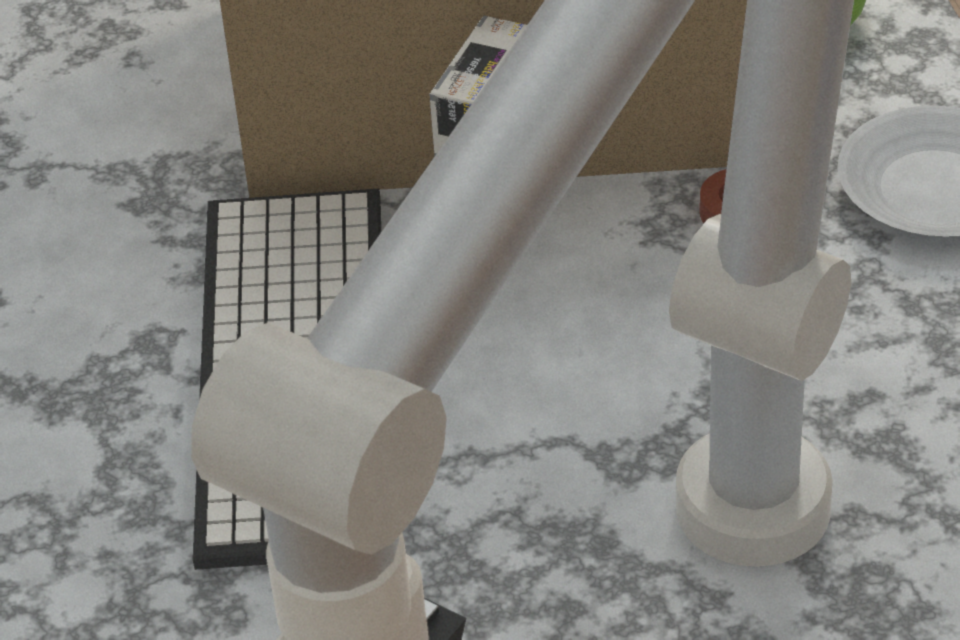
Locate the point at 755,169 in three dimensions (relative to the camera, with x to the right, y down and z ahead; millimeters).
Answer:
(159, -87, 1461)

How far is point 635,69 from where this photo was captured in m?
1.198

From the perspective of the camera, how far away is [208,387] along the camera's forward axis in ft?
3.621

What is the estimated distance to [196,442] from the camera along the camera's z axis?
1110mm

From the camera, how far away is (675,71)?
73.37 inches

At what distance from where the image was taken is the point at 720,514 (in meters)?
1.629

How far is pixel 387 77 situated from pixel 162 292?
0.749 ft

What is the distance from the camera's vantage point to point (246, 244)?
1.868 m

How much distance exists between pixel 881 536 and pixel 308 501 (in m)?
0.662

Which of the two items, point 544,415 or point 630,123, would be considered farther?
point 630,123

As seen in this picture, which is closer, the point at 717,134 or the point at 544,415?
the point at 544,415

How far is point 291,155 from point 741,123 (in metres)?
0.535

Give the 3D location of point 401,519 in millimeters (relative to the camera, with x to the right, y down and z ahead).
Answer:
(-35, 88, 1124)

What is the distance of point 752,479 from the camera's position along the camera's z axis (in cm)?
161.0

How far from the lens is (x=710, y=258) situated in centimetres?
151.8

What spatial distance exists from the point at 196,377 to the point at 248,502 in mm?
146

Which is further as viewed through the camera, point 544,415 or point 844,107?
point 844,107

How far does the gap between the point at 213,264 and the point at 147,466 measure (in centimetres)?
19.1

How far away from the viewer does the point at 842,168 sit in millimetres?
1890

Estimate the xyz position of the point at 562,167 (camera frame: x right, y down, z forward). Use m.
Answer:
(0.038, -0.070, 1.169)
